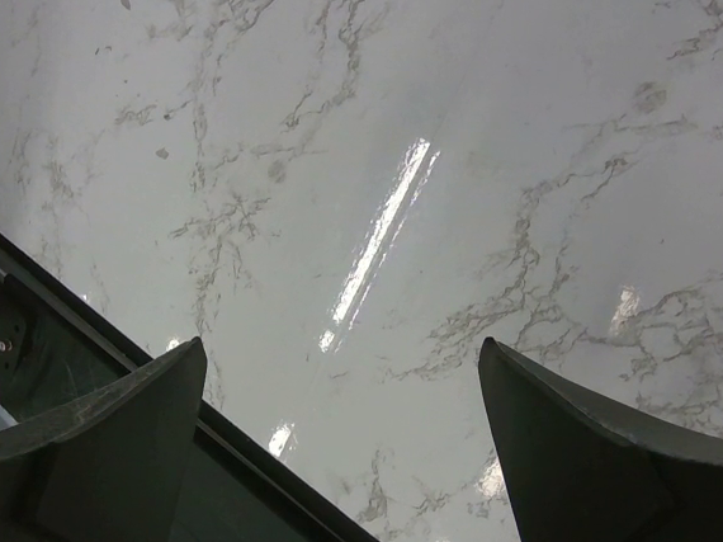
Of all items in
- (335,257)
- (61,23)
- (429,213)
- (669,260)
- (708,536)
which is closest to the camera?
(708,536)

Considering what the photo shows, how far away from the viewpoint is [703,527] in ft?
0.189

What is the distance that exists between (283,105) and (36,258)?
0.262 meters

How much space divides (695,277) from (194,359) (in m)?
0.214

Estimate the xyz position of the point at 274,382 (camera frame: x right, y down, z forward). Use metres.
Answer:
(-0.056, 0.072, 0.318)

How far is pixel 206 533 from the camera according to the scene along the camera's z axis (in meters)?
0.351

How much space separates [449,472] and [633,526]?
22.1cm

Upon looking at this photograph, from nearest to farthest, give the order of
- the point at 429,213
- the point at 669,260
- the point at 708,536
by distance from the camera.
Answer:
1. the point at 708,536
2. the point at 669,260
3. the point at 429,213

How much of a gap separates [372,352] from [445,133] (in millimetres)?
127

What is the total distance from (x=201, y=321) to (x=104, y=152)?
0.144 meters

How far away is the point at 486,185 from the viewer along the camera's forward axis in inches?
9.98

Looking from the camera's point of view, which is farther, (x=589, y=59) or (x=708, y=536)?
(x=589, y=59)

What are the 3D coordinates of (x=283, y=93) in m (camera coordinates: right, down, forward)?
(-0.046, -0.104, 0.293)

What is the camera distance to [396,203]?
10.76 inches

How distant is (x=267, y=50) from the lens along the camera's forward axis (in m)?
0.294

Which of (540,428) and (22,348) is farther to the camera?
(22,348)

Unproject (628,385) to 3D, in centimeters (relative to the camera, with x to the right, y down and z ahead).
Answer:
(12.7, 5.5, 23.7)

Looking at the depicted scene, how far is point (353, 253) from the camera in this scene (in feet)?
0.940

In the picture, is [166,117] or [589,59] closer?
[589,59]

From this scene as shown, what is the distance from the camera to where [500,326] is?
10.17 inches

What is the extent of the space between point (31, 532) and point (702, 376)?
0.839 ft

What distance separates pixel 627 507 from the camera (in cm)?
7.2

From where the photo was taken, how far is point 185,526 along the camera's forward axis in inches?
14.06
